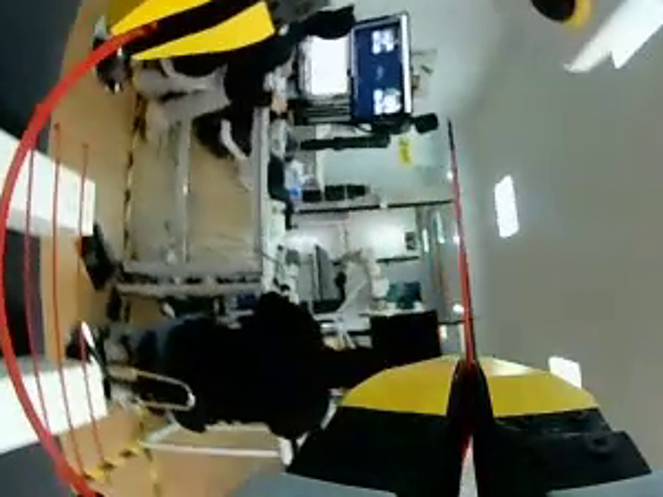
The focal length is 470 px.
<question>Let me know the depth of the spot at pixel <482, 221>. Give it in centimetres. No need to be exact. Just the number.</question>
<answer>569</answer>
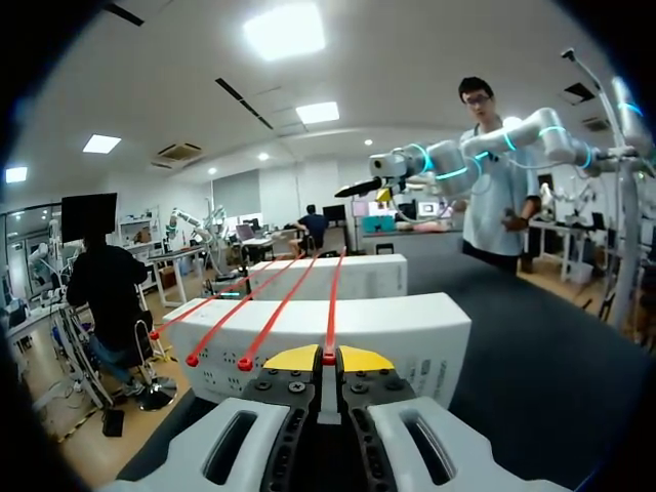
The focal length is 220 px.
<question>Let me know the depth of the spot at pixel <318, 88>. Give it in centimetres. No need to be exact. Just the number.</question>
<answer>218</answer>
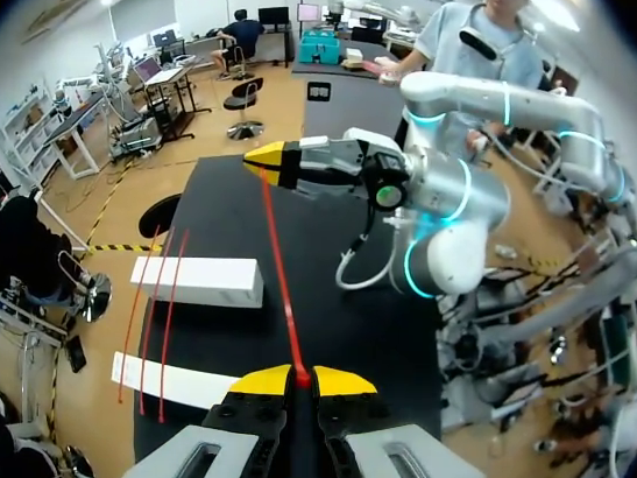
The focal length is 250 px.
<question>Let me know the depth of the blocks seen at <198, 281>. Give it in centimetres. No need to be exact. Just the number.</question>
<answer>42</answer>
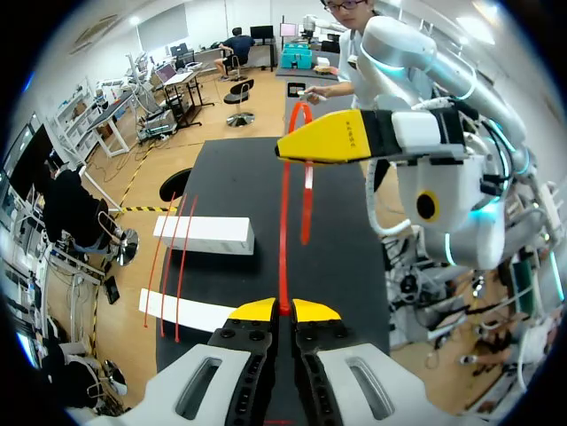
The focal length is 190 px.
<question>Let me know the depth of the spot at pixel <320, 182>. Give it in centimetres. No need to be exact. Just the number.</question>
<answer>66</answer>
